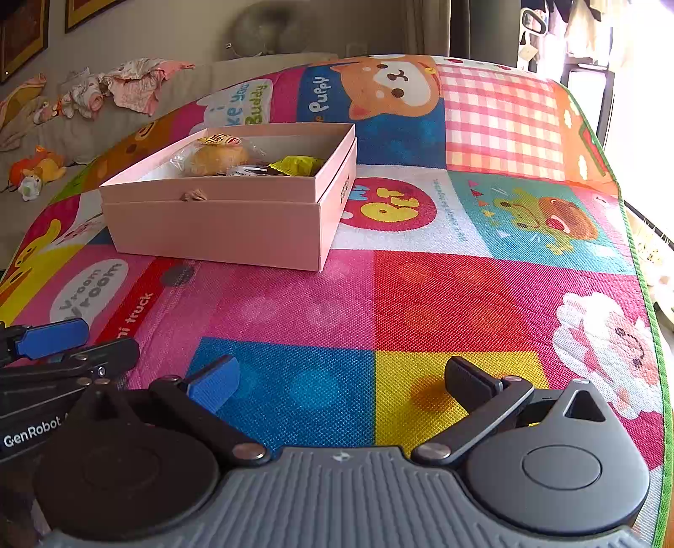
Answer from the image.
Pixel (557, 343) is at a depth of 17 centimeters.
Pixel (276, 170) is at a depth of 24 centimeters.
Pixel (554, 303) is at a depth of 20 centimeters.
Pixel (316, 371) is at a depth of 16 centimeters.
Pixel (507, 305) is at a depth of 19 centimeters.
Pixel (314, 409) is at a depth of 14 centimeters.
